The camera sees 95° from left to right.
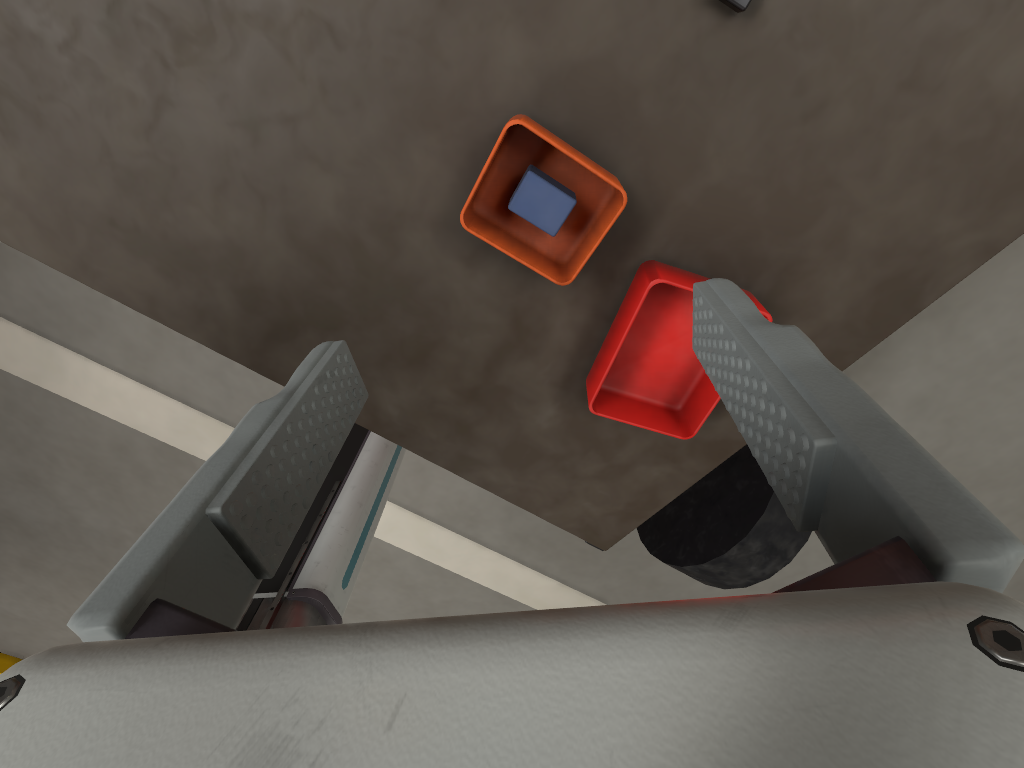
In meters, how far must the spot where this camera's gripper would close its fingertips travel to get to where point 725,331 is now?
0.06

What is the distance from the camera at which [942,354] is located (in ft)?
4.65

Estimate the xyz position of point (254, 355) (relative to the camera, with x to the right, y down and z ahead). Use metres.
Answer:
(-0.248, -0.027, 0.453)

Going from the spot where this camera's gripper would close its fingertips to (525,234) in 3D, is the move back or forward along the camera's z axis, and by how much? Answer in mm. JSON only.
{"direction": "forward", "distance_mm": 223}

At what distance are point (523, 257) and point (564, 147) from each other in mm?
77

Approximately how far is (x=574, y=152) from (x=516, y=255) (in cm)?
7.7

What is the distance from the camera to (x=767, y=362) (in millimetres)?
94

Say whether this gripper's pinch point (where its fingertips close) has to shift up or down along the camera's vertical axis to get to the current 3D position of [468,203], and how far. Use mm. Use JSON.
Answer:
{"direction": "up", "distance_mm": 110}

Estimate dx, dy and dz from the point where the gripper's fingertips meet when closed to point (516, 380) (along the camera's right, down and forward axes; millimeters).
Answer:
(3, 9, 302)

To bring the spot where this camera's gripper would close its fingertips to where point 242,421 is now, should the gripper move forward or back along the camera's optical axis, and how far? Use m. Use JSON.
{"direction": "back", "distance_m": 0.031}

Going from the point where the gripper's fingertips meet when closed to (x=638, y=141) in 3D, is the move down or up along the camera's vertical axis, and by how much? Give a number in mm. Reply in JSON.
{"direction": "up", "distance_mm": 157}

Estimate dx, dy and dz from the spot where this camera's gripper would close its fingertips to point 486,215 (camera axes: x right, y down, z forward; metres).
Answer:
(-0.021, -0.117, 0.216)

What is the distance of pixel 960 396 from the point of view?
1493 millimetres

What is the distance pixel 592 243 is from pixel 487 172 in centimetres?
9.2

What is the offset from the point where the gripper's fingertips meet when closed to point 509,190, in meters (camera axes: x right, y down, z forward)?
(-0.003, -0.132, 0.205)

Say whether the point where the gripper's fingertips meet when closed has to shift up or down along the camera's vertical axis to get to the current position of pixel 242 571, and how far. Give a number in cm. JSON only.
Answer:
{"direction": "down", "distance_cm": 5.1}

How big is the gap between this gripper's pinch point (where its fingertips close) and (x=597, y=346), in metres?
0.29

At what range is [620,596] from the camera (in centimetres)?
221.2

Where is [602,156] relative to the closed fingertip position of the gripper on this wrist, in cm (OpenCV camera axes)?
(6.3, -15.0, 19.1)

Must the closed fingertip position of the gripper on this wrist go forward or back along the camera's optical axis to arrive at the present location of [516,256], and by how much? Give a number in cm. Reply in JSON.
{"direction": "forward", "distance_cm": 19.1}
